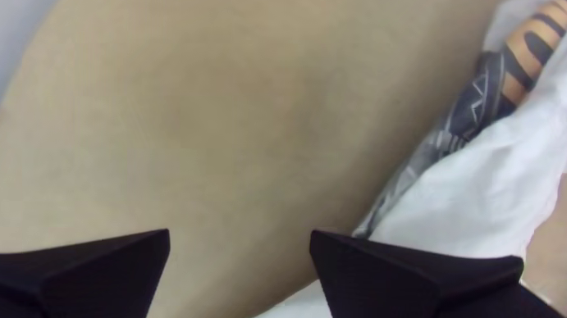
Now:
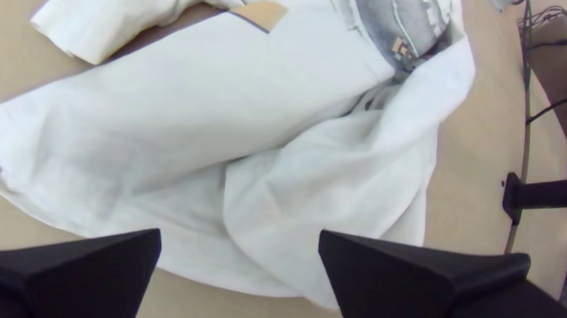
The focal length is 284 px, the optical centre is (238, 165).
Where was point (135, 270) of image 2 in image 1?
on the gripper
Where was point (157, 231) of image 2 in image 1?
on the gripper
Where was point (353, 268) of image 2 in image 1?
on the gripper
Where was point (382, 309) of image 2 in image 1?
on the gripper
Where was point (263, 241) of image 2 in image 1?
out of view
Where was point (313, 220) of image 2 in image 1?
out of view
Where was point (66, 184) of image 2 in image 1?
out of view
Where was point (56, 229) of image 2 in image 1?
out of view
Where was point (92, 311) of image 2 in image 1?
on the gripper
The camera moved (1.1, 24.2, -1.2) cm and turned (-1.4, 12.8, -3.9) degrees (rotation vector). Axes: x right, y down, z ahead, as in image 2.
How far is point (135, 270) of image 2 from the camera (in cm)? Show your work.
Match in image 1: it moves with the camera, so can't triangulate
Depth ≈ 8.8 cm
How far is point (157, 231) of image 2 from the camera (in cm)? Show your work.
Match in image 1: it moves with the camera, so can't triangulate
Depth ≈ 10.8 cm
